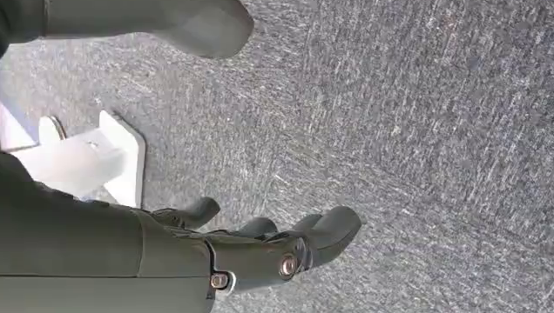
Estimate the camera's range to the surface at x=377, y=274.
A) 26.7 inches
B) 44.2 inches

A

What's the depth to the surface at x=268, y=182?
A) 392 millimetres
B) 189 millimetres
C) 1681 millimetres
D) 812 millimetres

D

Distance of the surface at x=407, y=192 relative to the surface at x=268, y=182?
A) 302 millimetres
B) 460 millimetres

A

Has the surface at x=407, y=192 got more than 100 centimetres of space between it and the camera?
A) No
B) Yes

A

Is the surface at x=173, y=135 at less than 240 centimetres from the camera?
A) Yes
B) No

A

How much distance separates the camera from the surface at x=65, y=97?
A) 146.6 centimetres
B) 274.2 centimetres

A

